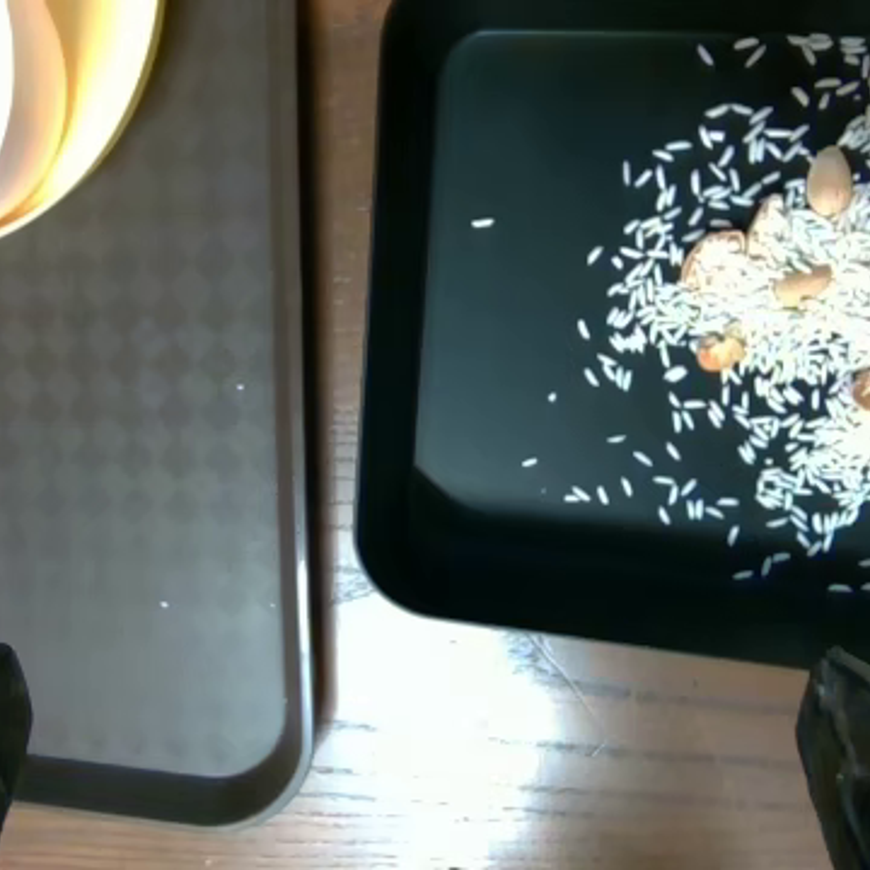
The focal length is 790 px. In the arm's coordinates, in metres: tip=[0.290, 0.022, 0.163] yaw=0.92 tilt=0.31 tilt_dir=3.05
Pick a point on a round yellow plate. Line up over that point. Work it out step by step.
Round yellow plate: pixel (107, 61)
Where the gripper would land: (494, 453)
Offset right in the image: about -0.120 m
Offset up in the image: about 0.123 m
Image right, in the arm's axes = (cos(yaw), sin(yaw)) = (cos(0.92), sin(0.92)) = (0.606, 0.796)
Image up, in the arm's axes = (-sin(yaw), cos(yaw)) = (-0.796, 0.606)
Move = offset right * image right + offset up * image up = -0.120 * (0.606, 0.796) + 0.123 * (-0.796, 0.606) = (-0.171, -0.021) m
Target = tip + move = (0.290, 0.022) + (-0.171, -0.021) = (0.119, 0.001) m
Distance to move = sqrt((-0.171)^2 + (-0.021)^2) = 0.172 m
Lined up already (within 0.02 m)? 0.172 >= 0.02, so no
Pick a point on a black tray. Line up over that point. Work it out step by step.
Black tray: pixel (537, 88)
Where the gripper would land: (494, 453)
Offset right in the image: about 0.011 m
Offset up in the image: about 0.114 m
Image right, in the arm's axes = (cos(yaw), sin(yaw)) = (cos(0.92), sin(0.92)) = (0.606, 0.796)
Image up, in the arm's axes = (-sin(yaw), cos(yaw)) = (-0.796, 0.606)
Move = offset right * image right + offset up * image up = 0.011 * (0.606, 0.796) + 0.114 * (-0.796, 0.606) = (-0.084, 0.078) m
Target = tip + move = (0.290, 0.022) + (-0.084, 0.078) = (0.206, 0.100) m
Distance to move = sqrt((-0.084)^2 + 0.078^2) = 0.115 m
Lined up already (within 0.02 m)? 0.115 >= 0.02, so no
